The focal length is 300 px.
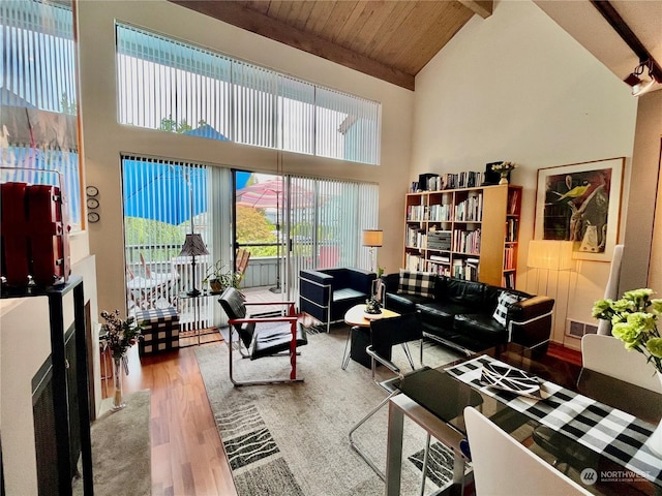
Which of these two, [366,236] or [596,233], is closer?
[596,233]

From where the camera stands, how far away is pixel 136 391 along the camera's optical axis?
251 cm

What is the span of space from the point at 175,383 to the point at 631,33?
13.3 ft

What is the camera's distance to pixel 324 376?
279 centimetres

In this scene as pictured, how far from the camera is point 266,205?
4441 millimetres

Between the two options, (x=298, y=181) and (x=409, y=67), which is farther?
(x=409, y=67)

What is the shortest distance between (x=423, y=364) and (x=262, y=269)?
309cm

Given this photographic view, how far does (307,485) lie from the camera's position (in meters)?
1.66

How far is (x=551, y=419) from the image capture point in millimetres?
1111

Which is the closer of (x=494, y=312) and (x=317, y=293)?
(x=494, y=312)

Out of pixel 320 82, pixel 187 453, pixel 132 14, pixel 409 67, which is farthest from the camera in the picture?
pixel 409 67

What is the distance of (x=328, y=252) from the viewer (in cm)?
481

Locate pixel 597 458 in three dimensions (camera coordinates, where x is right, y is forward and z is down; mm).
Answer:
(830, 928, 656)

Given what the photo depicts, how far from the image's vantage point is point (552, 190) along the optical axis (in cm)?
370

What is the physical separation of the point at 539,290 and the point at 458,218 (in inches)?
55.2

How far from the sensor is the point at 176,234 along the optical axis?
3570mm

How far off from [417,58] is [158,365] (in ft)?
19.2

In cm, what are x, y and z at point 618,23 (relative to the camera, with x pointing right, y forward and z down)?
(157, 163, -123)

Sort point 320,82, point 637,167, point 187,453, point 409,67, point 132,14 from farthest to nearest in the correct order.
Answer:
point 409,67, point 320,82, point 132,14, point 637,167, point 187,453

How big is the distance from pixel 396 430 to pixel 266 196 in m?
3.71

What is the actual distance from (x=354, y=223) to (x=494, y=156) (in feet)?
7.57

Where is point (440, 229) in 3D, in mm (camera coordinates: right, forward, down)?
(1799, 4906, -298)

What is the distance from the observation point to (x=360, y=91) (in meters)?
4.87
